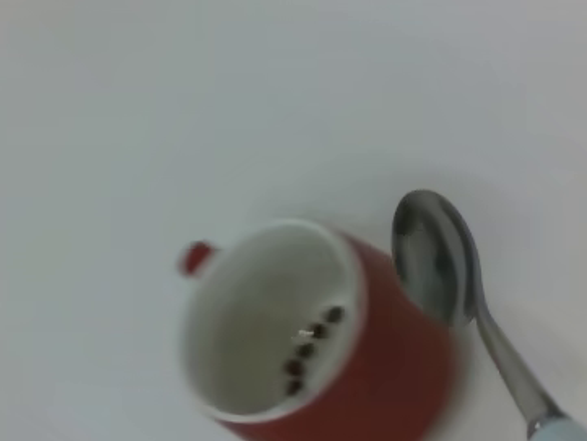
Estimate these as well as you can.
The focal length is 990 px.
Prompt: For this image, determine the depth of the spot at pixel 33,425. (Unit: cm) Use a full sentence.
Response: The depth of the spot at pixel 33,425 is 52.2 cm.

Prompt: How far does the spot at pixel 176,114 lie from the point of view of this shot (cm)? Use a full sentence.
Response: The distance from the camera to the spot at pixel 176,114 is 55.5 cm.

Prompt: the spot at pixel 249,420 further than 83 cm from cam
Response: No.

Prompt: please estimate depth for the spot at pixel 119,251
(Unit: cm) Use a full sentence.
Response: The spot at pixel 119,251 sits 53.6 cm from the camera.

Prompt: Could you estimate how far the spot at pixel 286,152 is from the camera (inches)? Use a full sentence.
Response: The distance from the camera to the spot at pixel 286,152 is 19.8 in.

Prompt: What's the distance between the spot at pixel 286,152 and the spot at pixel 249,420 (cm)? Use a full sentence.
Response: The spot at pixel 286,152 and the spot at pixel 249,420 are 19.2 cm apart.

